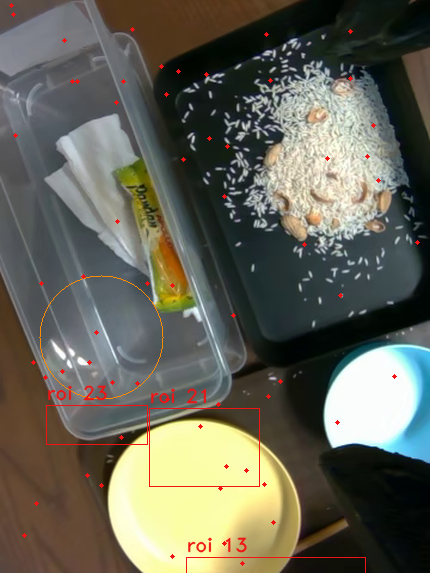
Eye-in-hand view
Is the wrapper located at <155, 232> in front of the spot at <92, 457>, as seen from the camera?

yes

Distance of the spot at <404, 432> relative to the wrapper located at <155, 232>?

approx. 29 cm

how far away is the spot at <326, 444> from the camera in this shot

approx. 38 cm

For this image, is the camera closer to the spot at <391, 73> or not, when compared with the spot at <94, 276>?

yes

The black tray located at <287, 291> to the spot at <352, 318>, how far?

approx. 6 cm

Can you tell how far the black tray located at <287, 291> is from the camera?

approx. 35 cm

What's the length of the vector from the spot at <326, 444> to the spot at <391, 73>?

approx. 34 cm

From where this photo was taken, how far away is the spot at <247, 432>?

approx. 39 cm

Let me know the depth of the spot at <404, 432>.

approx. 37 cm

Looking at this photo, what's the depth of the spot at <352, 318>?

approx. 35 cm

